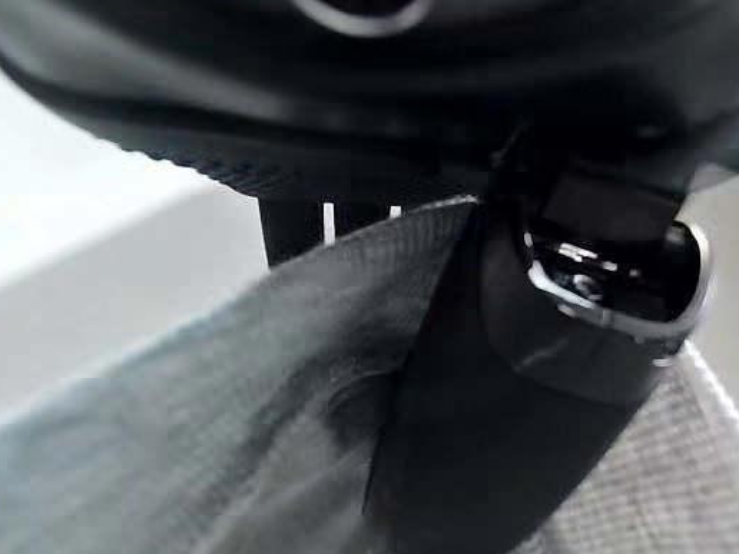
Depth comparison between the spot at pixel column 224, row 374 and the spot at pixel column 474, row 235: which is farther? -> spot at pixel column 224, row 374
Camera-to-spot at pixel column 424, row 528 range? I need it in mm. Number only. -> 82
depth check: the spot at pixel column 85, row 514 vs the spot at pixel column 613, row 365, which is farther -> spot at pixel column 85, row 514
